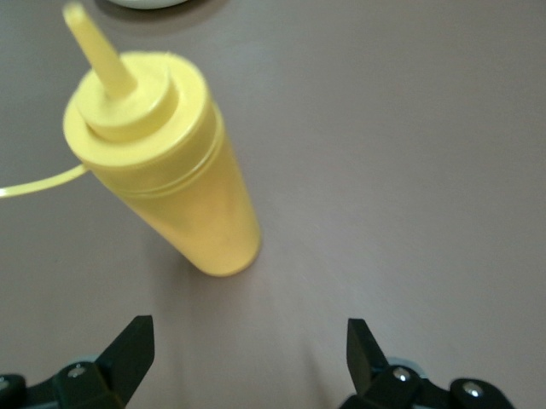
- offset to the yellow squeeze bottle, gripper frame (inches; positive means right and up and forward): (-1.5, 3.7, -1.1)
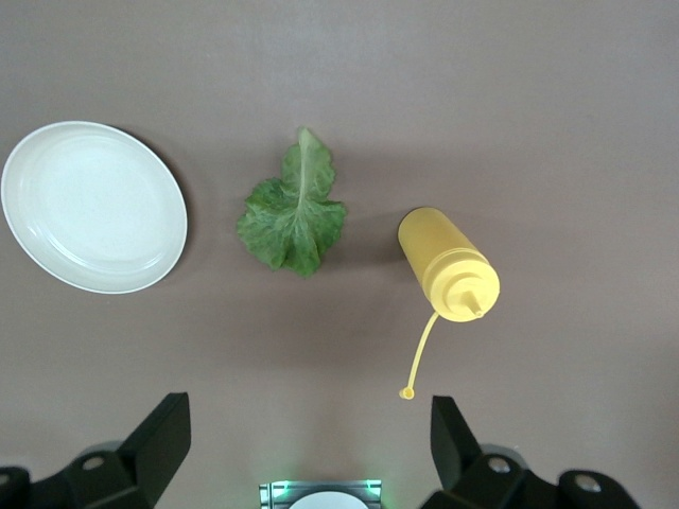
- offset to the yellow squeeze bottle, gripper frame (inches; positive means right and up and forward): (4.3, 0.8, 7.5)
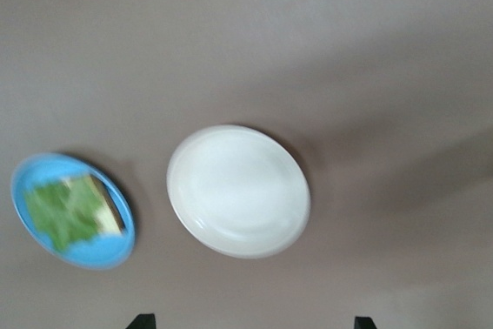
- offset to the cream-white plate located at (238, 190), gripper frame (inches; positive means right and up and forward): (-1.8, 1.5, 12.9)
